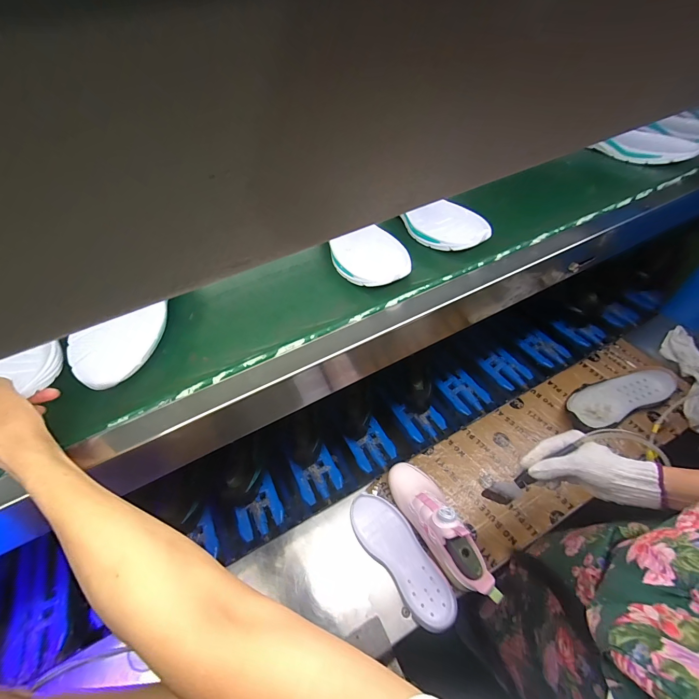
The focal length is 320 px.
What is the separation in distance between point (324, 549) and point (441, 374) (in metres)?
0.49

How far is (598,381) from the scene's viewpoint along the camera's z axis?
758 mm

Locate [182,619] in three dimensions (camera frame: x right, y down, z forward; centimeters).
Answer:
(-11.0, 17.8, 21.4)

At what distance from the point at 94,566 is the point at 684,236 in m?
1.23

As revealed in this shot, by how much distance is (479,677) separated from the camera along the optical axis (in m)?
0.55

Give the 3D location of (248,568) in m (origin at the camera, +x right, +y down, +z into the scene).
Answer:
(-0.182, 0.396, 0.586)

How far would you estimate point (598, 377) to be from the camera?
76.9 centimetres

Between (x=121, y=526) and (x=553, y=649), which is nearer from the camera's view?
(x=121, y=526)

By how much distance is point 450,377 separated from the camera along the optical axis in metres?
0.85

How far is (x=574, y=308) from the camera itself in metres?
0.89

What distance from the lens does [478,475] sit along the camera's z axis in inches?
26.14

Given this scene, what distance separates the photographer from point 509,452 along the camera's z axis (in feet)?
2.23

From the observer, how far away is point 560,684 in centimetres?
37.5

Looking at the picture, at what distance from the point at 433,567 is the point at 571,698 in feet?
0.73

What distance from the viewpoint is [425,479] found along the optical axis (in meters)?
0.62

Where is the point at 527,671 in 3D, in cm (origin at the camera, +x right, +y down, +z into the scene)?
(23.9, 43.3, 43.6)

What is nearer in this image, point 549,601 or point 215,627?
point 215,627

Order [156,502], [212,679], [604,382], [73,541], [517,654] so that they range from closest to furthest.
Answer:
[212,679] < [73,541] < [517,654] < [156,502] < [604,382]

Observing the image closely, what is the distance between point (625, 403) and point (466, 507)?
0.43 meters

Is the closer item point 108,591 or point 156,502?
point 108,591

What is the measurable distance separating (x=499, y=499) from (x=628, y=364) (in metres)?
0.56

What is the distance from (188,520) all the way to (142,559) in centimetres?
49.7

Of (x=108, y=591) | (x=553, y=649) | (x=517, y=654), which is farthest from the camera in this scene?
(x=517, y=654)
